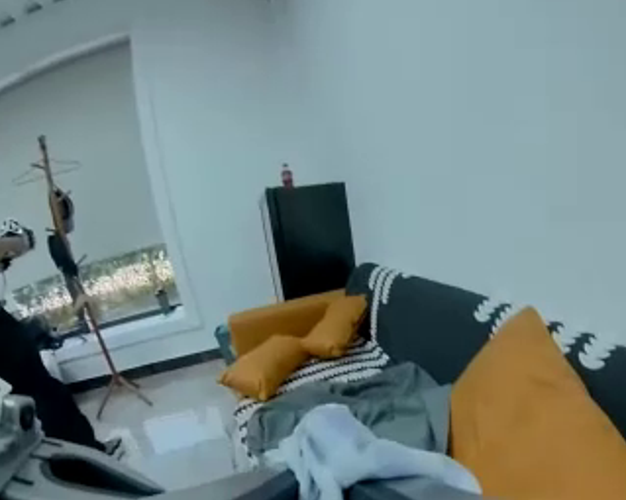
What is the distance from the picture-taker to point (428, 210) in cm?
85.0

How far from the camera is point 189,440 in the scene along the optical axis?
1164 mm

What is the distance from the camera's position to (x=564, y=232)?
1.429 ft

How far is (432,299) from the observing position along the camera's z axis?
792 mm

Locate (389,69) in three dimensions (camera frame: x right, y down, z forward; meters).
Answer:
(0.235, -0.591, 0.915)

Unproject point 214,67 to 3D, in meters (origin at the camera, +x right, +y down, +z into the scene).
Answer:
(-0.659, -1.268, 1.933)

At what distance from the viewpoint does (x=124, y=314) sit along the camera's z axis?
2.153 meters

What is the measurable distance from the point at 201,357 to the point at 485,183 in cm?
208.6

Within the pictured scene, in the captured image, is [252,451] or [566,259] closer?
[566,259]

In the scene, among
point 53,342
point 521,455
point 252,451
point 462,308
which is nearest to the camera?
point 521,455

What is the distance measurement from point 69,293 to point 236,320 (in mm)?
1677

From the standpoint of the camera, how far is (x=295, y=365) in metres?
0.952

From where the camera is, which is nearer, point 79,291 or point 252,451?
point 252,451

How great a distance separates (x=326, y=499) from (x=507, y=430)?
0.369 meters

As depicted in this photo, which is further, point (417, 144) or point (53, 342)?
point (53, 342)

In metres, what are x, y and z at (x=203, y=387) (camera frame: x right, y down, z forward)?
(-0.708, 0.836, 1.667)

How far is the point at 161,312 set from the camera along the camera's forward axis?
218.1 cm

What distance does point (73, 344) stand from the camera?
1.858 metres

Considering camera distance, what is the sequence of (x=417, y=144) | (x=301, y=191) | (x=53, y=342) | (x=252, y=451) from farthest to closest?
(x=53, y=342) → (x=301, y=191) → (x=417, y=144) → (x=252, y=451)

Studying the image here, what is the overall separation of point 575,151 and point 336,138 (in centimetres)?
119.3

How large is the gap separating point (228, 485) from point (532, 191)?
645 mm

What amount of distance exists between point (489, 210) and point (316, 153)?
4.466ft

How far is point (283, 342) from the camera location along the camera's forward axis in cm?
101.9
